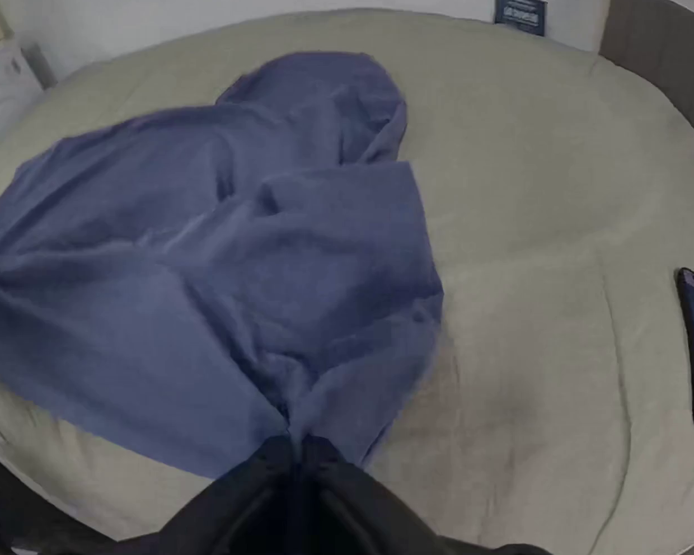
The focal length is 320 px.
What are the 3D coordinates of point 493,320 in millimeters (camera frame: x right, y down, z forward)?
(89, 24, 179)

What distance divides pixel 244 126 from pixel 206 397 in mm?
249

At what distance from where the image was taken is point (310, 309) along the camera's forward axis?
176mm

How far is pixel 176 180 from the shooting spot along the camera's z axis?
0.24 meters

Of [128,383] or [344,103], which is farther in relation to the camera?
[344,103]

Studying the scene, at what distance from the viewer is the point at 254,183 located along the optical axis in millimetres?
235

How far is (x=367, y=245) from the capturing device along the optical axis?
0.20 meters

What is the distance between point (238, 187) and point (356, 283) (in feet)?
0.42

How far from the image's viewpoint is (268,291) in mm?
185

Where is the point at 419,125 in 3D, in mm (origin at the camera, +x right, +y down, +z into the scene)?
(75, -150, 291)

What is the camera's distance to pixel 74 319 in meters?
0.17

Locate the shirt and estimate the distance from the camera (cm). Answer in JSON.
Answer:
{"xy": [184, 250], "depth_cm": 19.9}

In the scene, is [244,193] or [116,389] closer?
[116,389]

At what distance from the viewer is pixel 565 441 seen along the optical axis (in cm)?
13.9

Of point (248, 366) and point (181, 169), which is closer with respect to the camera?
point (248, 366)

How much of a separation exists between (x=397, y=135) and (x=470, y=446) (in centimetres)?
25.0

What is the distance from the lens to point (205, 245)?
0.20 m

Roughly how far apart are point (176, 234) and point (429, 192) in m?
0.19
